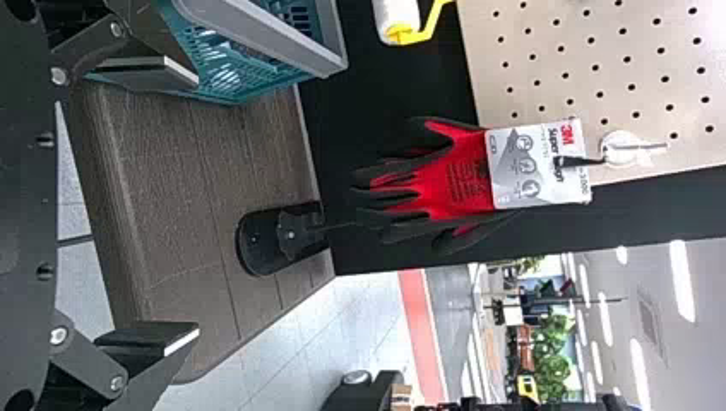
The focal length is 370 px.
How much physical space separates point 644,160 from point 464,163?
20.1 cm

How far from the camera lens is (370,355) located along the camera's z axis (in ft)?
8.154

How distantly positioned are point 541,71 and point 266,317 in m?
0.487

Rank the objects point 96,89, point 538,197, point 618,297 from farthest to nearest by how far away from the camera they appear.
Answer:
point 618,297 > point 538,197 > point 96,89

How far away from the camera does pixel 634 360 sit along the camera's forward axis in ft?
13.706

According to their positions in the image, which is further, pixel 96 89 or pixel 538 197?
pixel 538 197

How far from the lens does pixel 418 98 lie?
56.3 centimetres

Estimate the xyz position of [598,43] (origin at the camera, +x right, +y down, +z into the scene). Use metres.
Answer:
(0.293, -0.205, 0.471)

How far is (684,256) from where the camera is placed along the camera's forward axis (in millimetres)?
3677

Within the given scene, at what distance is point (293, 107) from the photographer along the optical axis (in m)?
0.625

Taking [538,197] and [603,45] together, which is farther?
[603,45]

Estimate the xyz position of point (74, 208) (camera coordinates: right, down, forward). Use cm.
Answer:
(-78.8, 1.2, 98.6)

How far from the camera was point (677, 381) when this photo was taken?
377.8cm

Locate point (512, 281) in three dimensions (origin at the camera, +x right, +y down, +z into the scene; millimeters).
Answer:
(1966, 1066, 5066)

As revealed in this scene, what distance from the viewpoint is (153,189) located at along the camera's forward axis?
35.3 centimetres

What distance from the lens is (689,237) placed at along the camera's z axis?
0.486m

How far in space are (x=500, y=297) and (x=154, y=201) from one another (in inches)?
210.58

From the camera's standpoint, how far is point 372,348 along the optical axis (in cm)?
252.4

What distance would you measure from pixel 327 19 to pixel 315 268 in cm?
36.8

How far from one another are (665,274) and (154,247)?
16.026 ft

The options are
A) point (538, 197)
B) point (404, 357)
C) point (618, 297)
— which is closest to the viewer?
point (538, 197)

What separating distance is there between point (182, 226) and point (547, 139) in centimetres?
38.9

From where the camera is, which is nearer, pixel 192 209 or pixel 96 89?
pixel 96 89
